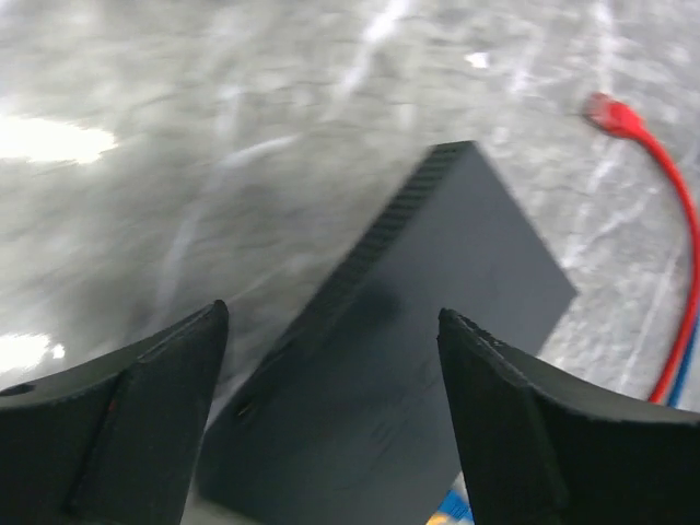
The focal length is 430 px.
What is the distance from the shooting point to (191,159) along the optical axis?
14.1 centimetres

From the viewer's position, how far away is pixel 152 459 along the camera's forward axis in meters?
0.10

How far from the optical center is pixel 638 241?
264 mm

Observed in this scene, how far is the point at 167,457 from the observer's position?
0.337 feet

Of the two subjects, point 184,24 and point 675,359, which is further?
point 675,359

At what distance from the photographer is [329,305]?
153 mm

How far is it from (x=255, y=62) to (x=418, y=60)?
0.224 ft

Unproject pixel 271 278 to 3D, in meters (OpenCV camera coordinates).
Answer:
(-0.029, 0.005, 0.160)

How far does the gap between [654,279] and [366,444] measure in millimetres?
239

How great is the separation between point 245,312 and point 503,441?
0.329ft

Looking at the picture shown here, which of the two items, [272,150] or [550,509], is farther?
[272,150]

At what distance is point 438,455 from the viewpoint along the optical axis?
174mm

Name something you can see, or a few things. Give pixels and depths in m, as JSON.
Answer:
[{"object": "black switch", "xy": [459, 252], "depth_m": 0.165}, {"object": "red plug", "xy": [604, 113], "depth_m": 0.227}, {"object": "desk", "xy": [165, 164], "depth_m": 0.138}]

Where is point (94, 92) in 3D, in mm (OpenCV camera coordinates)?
(-75, -51, 126)

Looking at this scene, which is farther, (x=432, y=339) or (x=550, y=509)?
(x=432, y=339)

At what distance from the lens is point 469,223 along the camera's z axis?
166mm

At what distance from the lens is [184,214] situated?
5.61 inches

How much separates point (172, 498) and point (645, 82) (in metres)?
0.30
